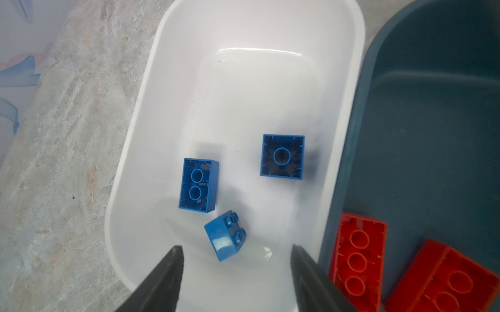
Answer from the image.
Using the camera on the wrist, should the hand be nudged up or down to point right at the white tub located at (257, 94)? up
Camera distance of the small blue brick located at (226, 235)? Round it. 15 centimetres
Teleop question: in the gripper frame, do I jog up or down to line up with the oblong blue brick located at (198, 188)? down
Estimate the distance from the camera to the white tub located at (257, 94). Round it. 19 centimetres
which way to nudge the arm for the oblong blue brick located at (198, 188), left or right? left
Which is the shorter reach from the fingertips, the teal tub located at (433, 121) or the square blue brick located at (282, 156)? the square blue brick
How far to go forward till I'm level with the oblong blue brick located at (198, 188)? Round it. 9 centimetres
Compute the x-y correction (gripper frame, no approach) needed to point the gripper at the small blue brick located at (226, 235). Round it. left by 1 centimetre, down by 4 centimetres
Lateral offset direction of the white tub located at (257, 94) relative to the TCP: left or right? right
